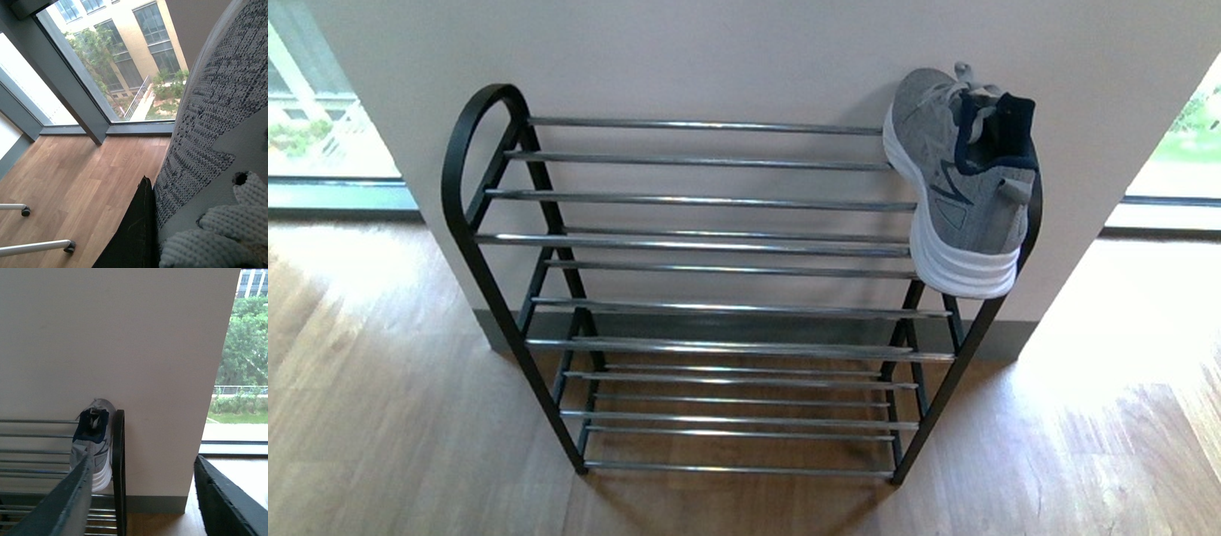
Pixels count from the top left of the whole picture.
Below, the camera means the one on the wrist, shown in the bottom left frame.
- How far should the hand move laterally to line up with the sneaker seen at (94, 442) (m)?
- left 0.060 m
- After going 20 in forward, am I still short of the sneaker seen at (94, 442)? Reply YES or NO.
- NO
